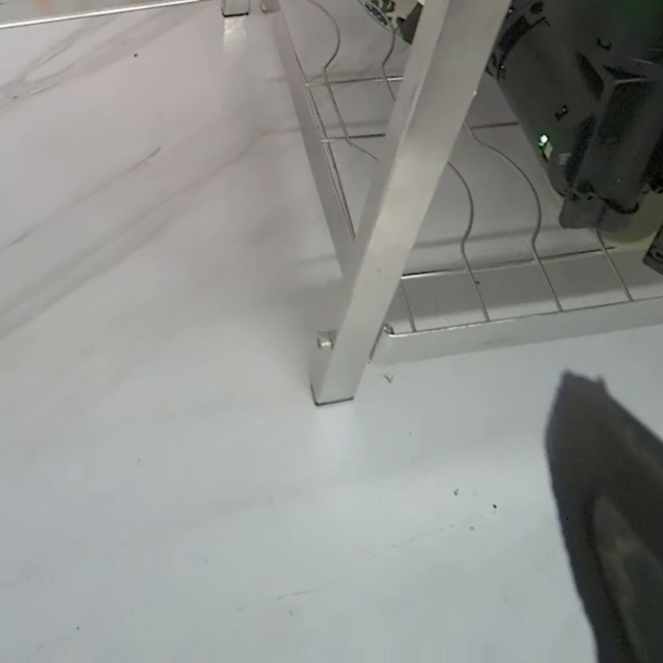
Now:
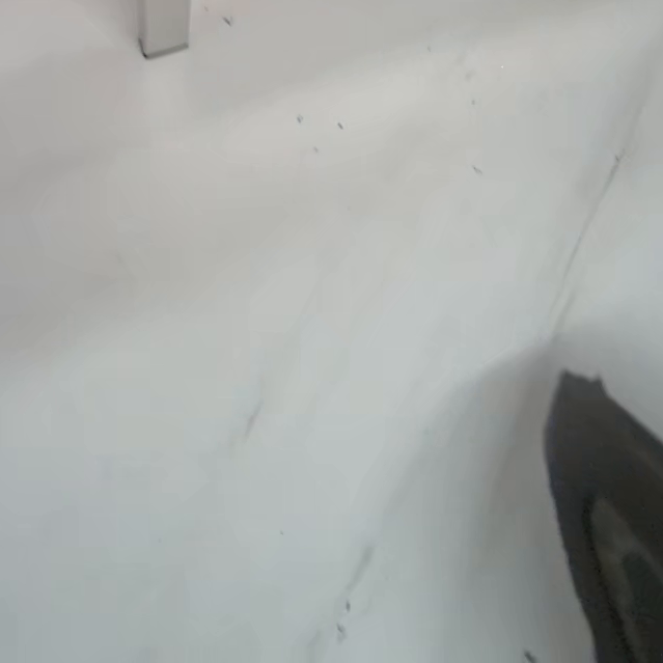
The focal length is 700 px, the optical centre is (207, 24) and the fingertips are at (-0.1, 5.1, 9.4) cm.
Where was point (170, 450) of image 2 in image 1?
out of view
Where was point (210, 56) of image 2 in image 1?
[374, 413]
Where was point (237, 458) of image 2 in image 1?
out of view
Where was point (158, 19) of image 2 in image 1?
[335, 372]
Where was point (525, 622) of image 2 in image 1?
out of view
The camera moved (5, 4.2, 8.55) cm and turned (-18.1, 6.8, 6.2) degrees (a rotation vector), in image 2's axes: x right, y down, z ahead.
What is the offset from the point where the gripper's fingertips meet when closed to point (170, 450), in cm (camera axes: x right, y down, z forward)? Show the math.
Same point in image 1: out of view, so can't triangulate
Depth: about 24.1 cm
Right of the camera: about -1.3 cm
Down from the camera: about 13.7 cm
From the fingertips = (right, down, depth) - fingertips = (-1.3, 13.7, 24.1) - (-0.1, 5.1, 9.4) = (-1.2, 8.6, 14.7) cm
Would closing now pinch that exact spot? no
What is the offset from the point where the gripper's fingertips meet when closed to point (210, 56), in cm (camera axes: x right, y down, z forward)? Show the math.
Same point in image 1: (374, 413)
Lens distortion: small
With the camera's turn undone = (374, 413) rotated by (18.1, -6.8, -6.2) degrees = (299, 142)
Parallax in x = 299 - 210 = 89 px
Pixels from centre = 299 - 207 = 92 px
Depth = (focal length * move right - pixels from centre * move ahead) / parallax = (700 * 5 - 92 * 8.55) / 89 = (3500 - 786.6) / 89 = 2713.4 / 89 = 30.5 cm
Right of the camera = (x - centre x) * depth / focal length = (210 - 207) * 30.5 / 700 = 0.1 cm
Down from the camera = (y - centre y) * depth / focal length = (56 - 24) * 30.5 / 700 = 1.4 cm
From the fingertips = (right, down, depth) - fingertips = (0.1, 1.4, 30.5) - (-0.1, 5.1, 9.4) = (0.2, -3.7, 21.1) cm
Would closing now pinch that exact spot? no
